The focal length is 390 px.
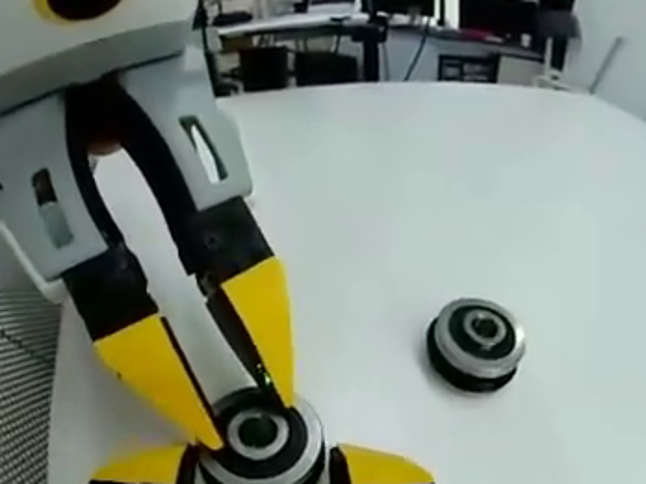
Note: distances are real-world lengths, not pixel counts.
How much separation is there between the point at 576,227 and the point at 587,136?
34.1 centimetres

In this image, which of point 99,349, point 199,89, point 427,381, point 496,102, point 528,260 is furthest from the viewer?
point 496,102

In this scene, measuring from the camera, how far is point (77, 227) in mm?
93

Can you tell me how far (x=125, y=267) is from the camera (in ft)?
0.317

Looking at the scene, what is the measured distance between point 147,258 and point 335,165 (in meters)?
0.173

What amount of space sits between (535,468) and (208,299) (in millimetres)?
140

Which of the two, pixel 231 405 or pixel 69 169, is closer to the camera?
pixel 69 169

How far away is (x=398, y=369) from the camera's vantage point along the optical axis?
0.521 ft

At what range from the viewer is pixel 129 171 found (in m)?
0.316

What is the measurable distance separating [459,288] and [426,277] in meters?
0.020

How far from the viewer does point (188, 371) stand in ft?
0.334

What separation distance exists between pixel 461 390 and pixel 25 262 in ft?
0.542

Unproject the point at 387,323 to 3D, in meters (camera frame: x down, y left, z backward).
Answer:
(0.038, -0.031, -0.181)

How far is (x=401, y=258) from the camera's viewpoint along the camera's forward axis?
0.222 metres

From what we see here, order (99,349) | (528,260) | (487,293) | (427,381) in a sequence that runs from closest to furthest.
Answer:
(99,349)
(427,381)
(487,293)
(528,260)

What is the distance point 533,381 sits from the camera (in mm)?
153

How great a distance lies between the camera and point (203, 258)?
0.110 meters

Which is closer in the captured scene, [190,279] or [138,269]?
[138,269]

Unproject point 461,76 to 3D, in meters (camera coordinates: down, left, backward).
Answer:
(-0.864, -0.757, -1.864)

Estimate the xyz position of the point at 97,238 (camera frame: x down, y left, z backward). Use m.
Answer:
(-0.001, 0.062, -0.095)

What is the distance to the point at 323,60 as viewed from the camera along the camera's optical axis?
219.4 centimetres

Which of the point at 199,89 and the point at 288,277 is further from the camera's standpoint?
the point at 288,277

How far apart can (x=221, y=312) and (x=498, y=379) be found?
11.2 centimetres
